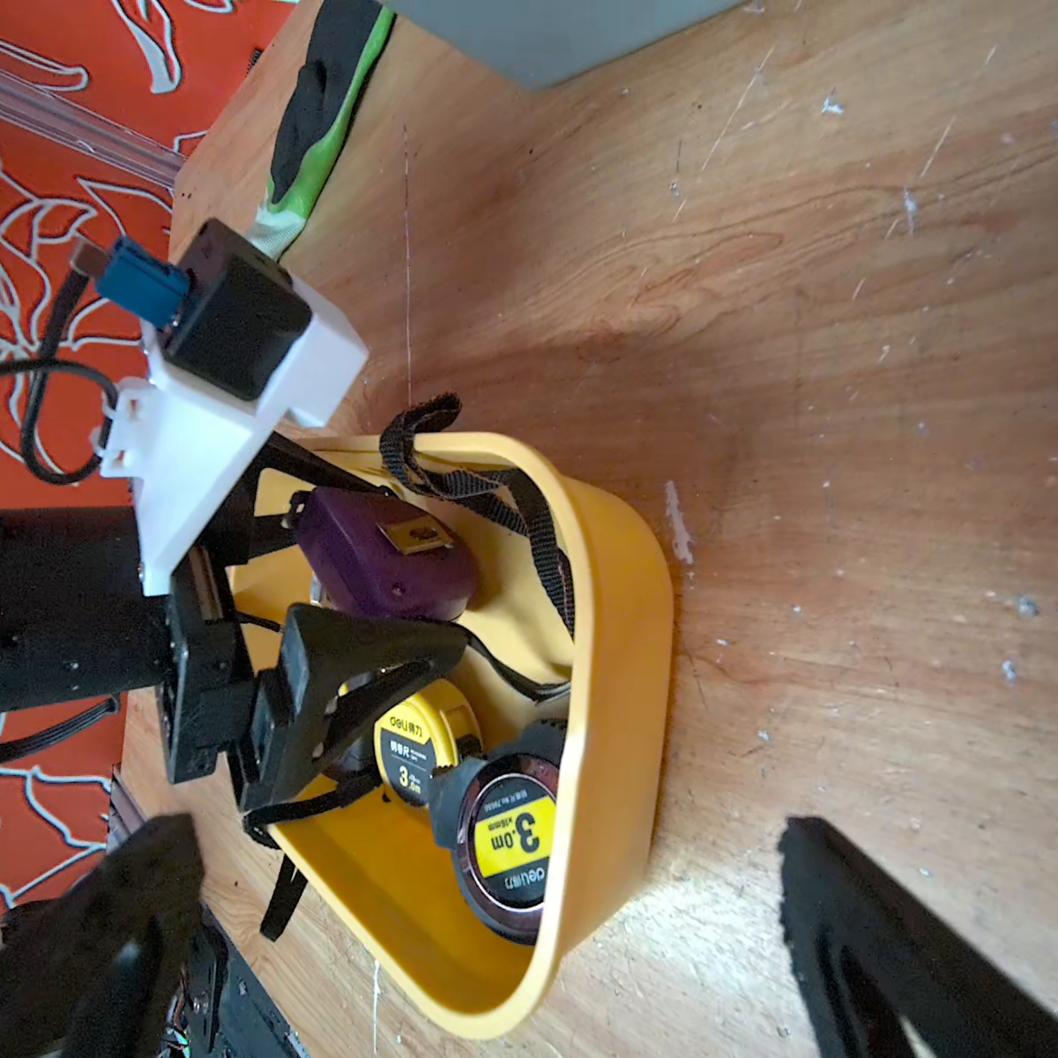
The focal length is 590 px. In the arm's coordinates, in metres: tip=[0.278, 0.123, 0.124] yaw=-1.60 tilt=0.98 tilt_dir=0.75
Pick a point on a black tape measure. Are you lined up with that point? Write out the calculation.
Black tape measure: at (494, 799)
Where the gripper would land if lowered straight down: (784, 751)
Gap right in the image ≈ -0.077 m
Gap up in the image ≈ -0.019 m
Image right, in the arm's axes = (cos(yaw), sin(yaw)) = (cos(-1.60), sin(-1.60)) = (-0.029, -1.000)
Image up, in the arm's axes = (-sin(yaw), cos(yaw)) = (1.000, -0.029)
Move = gap right × image right + gap up × image up = -0.077 × (-0.029, -1.000) + (-0.019) × (1.000, -0.029) = (-0.017, 0.078) m
Goal = tip + move = (0.278, 0.123) + (-0.017, 0.078) = (0.261, 0.201) m
Distance to move = √((-0.017)² + 0.078²) = 0.080 m
Lined up (within 0.02 m)? 0.080 ≥ 0.02, so no
